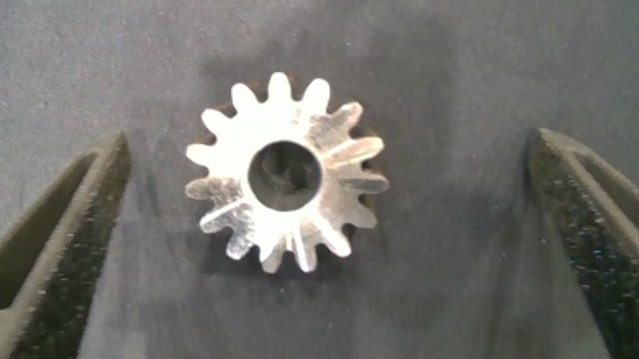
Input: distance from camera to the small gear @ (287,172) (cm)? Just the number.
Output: 12.2
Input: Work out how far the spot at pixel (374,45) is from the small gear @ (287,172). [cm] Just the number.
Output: 3.8
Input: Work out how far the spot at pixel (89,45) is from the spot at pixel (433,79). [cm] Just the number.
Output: 8.6
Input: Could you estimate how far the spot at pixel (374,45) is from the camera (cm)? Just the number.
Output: 12.9
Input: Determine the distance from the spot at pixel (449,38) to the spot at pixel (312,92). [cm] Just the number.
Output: 3.9
